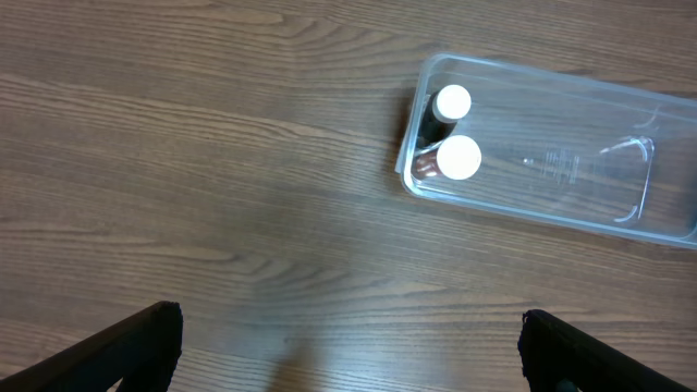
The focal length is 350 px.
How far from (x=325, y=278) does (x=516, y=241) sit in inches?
9.17

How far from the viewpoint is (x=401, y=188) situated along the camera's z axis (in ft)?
1.368

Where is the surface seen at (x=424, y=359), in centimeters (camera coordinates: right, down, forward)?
(8.9, 19.5, 42.1)

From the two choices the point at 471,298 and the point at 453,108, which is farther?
the point at 471,298

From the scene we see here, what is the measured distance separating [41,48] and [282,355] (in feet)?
1.486

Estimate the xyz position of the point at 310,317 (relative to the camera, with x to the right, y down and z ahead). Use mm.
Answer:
(-46, 142, 417)

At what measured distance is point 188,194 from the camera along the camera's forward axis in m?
0.411

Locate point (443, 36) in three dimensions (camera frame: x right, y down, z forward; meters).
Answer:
(0.111, -0.190, 0.415)

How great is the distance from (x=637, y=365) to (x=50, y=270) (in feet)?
1.750

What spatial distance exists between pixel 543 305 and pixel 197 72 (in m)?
0.495

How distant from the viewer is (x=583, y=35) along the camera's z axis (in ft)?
1.377

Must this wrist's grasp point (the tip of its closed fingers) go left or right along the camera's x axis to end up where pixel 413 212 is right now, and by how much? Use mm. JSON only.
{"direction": "right", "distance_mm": 75}

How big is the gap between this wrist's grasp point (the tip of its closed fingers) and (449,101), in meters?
0.251

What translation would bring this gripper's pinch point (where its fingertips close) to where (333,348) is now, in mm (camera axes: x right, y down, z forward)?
(-18, 146, 323)

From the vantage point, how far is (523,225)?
422mm

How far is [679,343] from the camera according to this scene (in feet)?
1.404

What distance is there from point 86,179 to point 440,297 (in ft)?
1.438

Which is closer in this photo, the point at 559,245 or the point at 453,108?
the point at 453,108

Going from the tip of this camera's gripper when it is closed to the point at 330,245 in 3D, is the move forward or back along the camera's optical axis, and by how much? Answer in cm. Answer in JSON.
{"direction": "forward", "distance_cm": 32.1}

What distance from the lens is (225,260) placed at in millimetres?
414

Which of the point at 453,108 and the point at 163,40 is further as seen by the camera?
the point at 163,40

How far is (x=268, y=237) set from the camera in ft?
1.359

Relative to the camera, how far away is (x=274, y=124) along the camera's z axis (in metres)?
0.412

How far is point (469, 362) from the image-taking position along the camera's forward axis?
1.387ft

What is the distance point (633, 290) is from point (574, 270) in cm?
7.8
